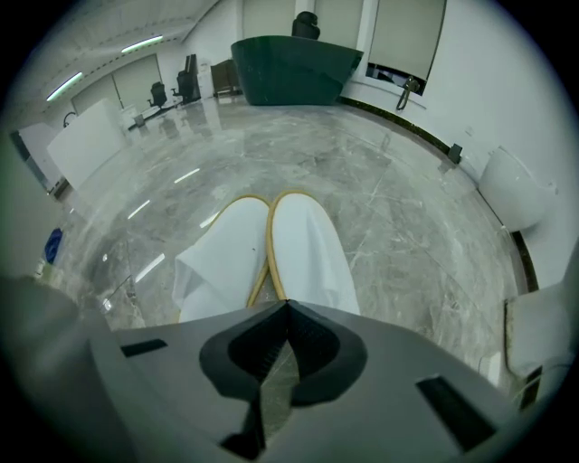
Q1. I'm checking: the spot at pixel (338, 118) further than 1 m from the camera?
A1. No

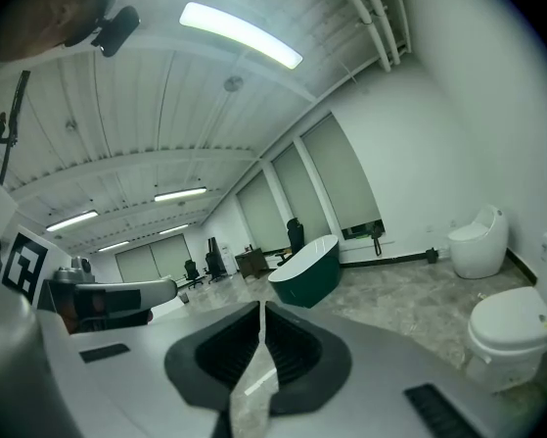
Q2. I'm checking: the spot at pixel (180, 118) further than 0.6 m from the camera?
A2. Yes

